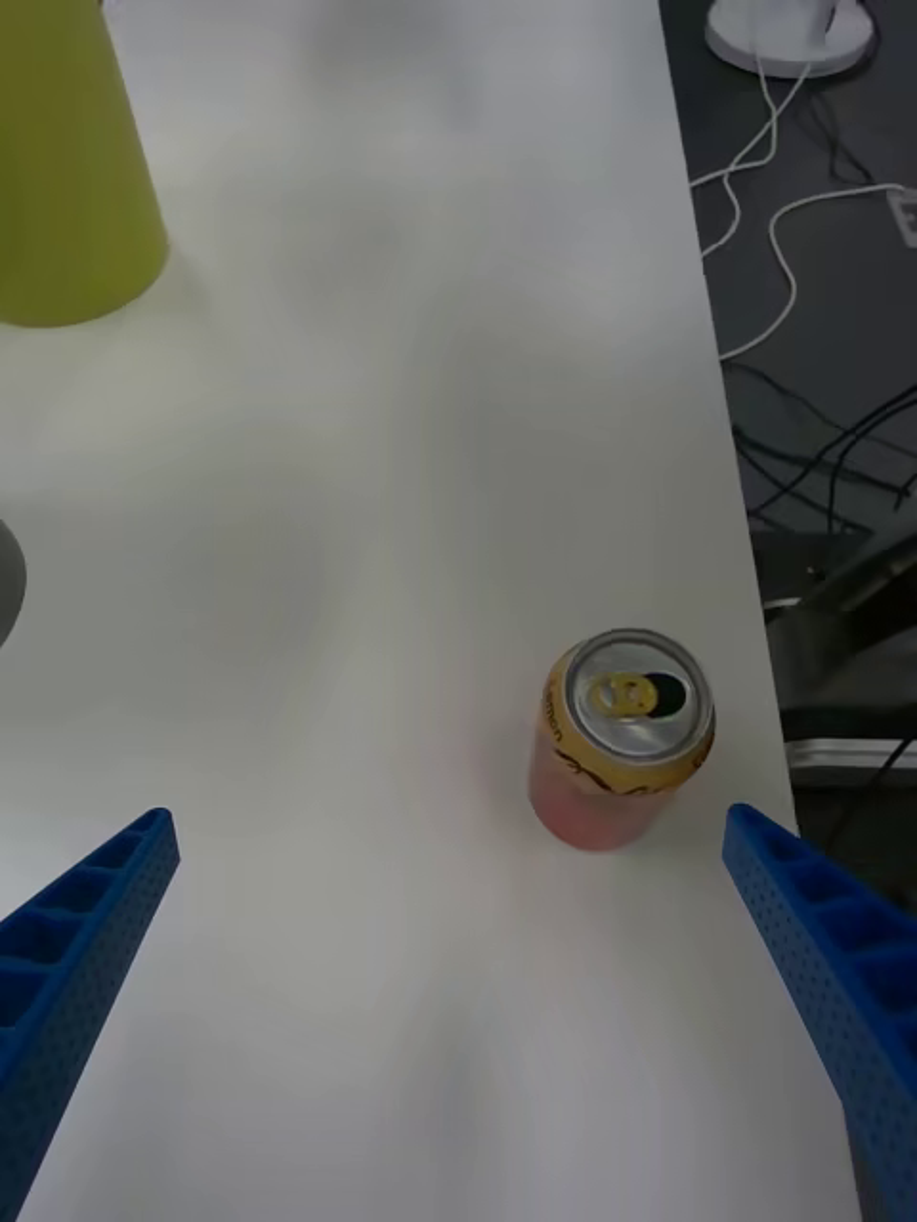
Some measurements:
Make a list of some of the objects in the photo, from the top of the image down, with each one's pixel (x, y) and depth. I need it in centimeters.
1. white round stand base: [786, 37]; 215.1 cm
2. white cable: [736, 165]; 192.2 cm
3. black cable: [847, 168]; 190.6 cm
4. yellow-green cylinder: [83, 233]; 51.9 cm
5. black cable: [740, 365]; 157.3 cm
6. black cable: [887, 411]; 148.3 cm
7. black cable: [856, 476]; 141.8 cm
8. pink soda can: [625, 718]; 27.2 cm
9. black cable: [875, 779]; 82.5 cm

